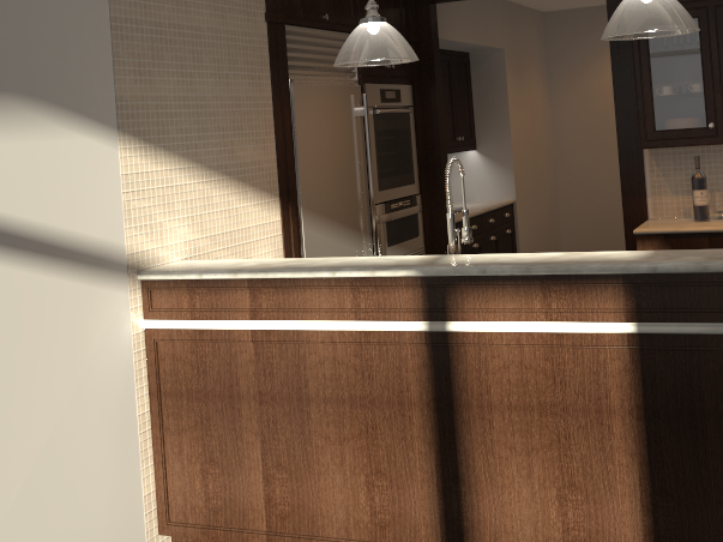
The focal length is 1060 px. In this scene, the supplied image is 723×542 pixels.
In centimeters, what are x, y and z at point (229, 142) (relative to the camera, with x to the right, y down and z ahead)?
(-59, -57, 466)

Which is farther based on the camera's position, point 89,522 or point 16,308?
point 89,522

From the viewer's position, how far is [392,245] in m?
6.36

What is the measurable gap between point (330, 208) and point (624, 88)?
212 cm

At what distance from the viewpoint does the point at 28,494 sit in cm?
351

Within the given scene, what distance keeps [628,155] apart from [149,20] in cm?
348

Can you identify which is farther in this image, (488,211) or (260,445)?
(488,211)

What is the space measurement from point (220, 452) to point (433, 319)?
1005 mm

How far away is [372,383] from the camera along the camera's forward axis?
3745 mm

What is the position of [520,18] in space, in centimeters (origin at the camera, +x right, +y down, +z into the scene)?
(142, -223, 924)

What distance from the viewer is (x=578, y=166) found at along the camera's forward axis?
10162 mm

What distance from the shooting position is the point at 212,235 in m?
4.53

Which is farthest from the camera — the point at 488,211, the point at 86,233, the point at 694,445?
the point at 488,211

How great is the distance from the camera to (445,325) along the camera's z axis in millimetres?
3579

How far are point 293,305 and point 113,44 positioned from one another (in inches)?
46.5

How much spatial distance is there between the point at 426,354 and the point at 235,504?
0.97 m

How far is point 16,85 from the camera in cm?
340

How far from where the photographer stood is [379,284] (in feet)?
12.0

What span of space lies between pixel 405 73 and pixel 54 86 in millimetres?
3449

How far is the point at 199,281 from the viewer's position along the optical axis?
3.95 m

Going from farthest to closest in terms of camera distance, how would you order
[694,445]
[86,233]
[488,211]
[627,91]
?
1. [488,211]
2. [627,91]
3. [86,233]
4. [694,445]

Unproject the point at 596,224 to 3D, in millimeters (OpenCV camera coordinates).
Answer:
(2240, -445, 10185)
